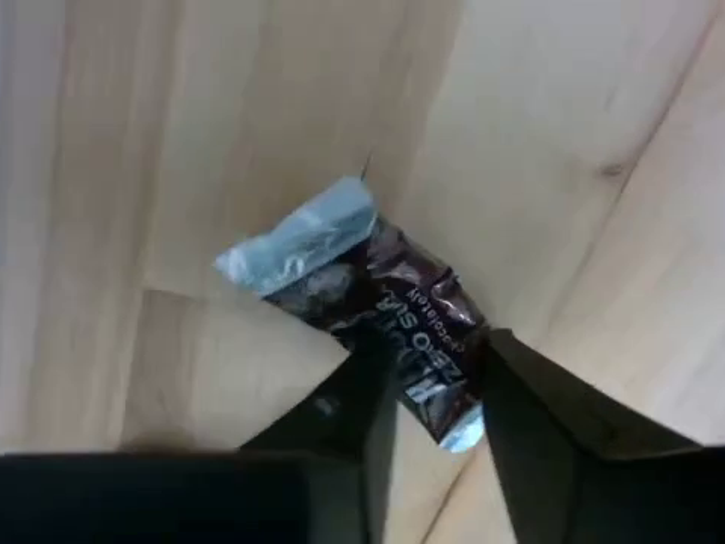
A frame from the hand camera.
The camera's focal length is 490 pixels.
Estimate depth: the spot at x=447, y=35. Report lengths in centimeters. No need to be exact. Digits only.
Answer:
8
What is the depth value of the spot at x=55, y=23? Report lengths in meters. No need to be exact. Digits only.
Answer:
0.07
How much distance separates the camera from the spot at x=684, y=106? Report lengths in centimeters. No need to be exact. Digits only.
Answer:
8
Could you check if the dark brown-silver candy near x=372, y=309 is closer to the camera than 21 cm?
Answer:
yes
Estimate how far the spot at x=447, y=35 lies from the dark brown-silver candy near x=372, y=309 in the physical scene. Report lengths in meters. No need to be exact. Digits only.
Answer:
0.05
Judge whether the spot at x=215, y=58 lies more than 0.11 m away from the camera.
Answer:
no
